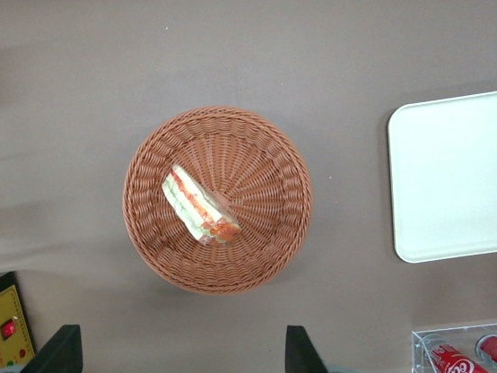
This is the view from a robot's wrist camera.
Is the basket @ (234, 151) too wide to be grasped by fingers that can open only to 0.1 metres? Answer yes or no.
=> yes
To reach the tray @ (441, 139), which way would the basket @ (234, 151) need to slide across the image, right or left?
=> right
